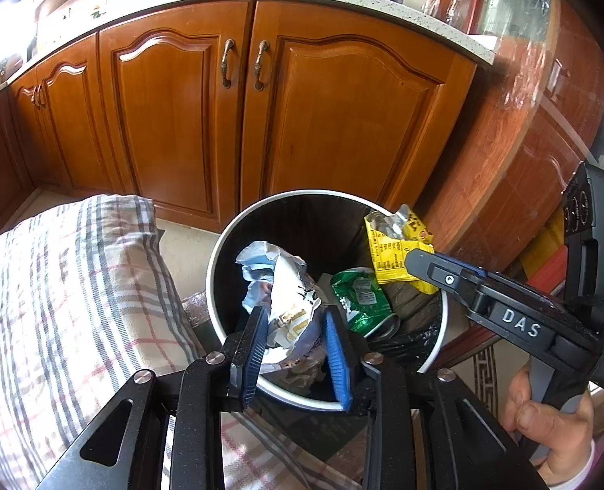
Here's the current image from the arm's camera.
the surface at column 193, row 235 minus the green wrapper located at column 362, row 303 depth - 56 cm
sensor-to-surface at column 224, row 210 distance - 71 cm
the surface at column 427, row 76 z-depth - 35 cm
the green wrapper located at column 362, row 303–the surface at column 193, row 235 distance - 73 cm
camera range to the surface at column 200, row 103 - 46 cm
